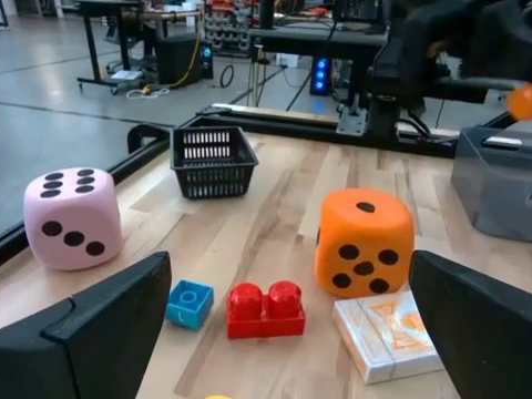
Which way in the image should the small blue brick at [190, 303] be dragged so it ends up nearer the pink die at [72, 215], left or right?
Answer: Left
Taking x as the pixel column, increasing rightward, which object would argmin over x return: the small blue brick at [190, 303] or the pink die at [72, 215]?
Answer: The pink die
